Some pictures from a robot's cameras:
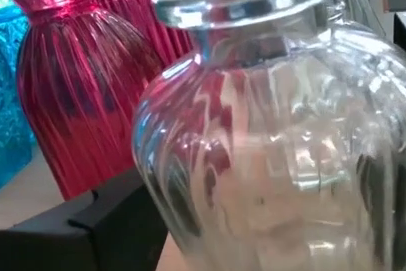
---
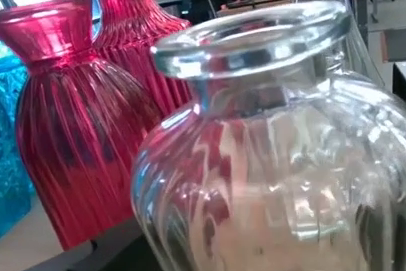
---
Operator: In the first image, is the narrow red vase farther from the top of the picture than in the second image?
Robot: No
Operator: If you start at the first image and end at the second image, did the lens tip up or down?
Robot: Up
